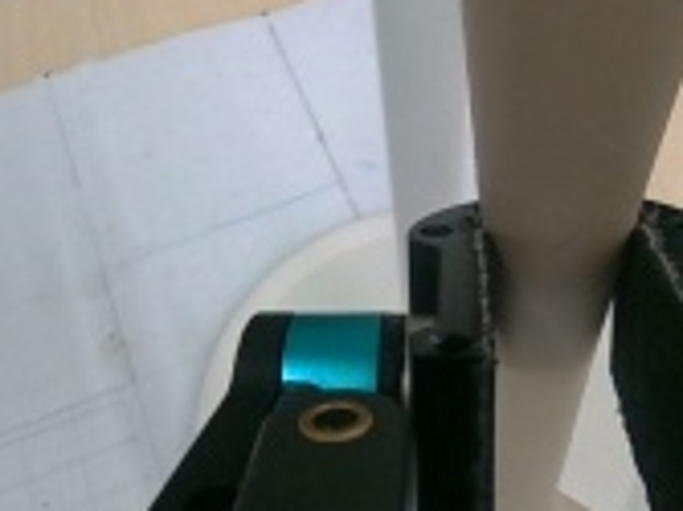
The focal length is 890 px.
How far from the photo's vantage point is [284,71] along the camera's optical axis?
1.658ft

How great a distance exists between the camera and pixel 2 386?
1.414 feet

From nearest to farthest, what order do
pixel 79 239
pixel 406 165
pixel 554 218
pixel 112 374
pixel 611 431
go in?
pixel 554 218, pixel 406 165, pixel 611 431, pixel 112 374, pixel 79 239

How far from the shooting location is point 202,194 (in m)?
0.47

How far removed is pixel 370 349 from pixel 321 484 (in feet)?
0.09

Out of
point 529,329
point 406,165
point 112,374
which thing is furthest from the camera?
point 112,374

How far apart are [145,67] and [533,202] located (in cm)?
45.7

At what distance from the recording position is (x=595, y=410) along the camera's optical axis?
0.38m

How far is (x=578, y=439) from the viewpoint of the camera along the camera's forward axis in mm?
373

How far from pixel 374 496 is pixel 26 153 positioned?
1.545 ft

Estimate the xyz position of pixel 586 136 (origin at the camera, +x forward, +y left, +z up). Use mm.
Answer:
(79, -22, 11)

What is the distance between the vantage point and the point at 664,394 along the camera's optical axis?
8.8 centimetres

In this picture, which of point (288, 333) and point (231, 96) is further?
point (231, 96)

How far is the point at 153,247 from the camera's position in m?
0.46

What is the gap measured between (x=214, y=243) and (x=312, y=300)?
0.07m

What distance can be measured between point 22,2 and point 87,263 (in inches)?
8.34

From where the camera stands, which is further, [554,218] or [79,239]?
[79,239]

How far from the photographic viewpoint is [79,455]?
410 millimetres

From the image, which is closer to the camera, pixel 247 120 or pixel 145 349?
pixel 145 349

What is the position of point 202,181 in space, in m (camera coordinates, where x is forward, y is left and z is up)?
(0.474, 0.070, 0.038)

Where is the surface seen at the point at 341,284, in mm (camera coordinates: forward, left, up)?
(426, -1, -13)

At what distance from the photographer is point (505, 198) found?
0.09 metres
